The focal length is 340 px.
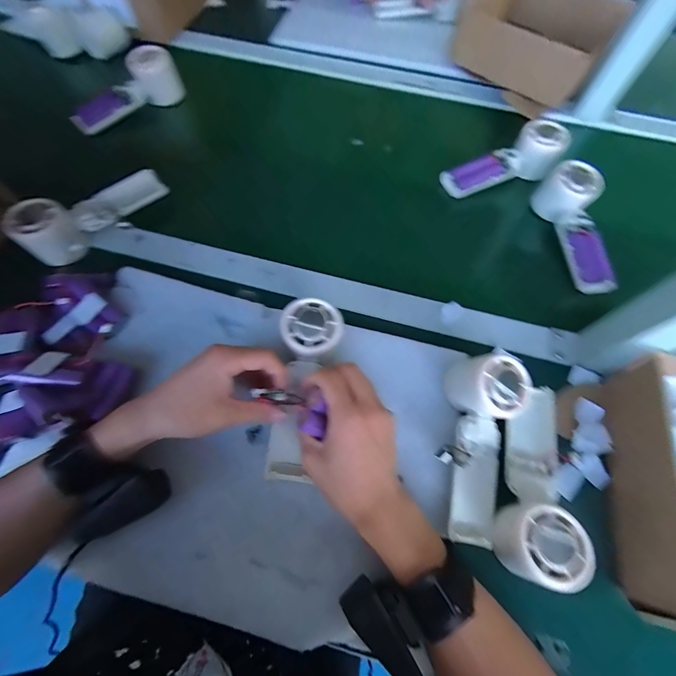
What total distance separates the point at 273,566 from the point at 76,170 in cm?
77.1

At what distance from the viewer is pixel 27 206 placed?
36.7 centimetres

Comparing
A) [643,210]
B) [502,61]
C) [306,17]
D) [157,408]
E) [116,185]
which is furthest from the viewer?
[643,210]

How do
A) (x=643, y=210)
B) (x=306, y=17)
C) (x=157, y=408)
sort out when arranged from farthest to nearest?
(x=643, y=210) → (x=306, y=17) → (x=157, y=408)

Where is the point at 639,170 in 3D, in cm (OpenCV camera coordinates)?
(62.6, -34.8, 69.6)

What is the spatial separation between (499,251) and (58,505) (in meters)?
0.848

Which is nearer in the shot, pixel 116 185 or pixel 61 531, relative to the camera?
pixel 61 531

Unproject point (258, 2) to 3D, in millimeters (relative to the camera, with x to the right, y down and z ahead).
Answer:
(-190, -797, 797)

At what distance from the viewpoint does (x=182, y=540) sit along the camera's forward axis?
275 millimetres

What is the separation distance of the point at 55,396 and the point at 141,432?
4.47 inches

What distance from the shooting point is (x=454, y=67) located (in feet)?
1.908

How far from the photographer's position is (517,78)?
21.33 inches

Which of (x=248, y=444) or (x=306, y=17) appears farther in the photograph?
(x=306, y=17)

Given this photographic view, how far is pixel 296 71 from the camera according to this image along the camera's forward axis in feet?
1.913

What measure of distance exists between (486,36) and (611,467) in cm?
62.0

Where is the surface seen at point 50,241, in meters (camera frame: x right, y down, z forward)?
(-0.316, -0.106, 0.370)

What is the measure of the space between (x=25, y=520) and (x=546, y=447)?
1.439ft

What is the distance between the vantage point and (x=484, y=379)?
0.299 m

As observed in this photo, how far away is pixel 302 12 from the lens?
24.62 inches

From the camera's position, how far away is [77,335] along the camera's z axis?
0.341 m

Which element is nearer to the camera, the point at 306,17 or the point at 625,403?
the point at 625,403

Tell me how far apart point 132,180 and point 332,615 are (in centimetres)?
51.7

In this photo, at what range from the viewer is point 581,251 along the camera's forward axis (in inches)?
16.46
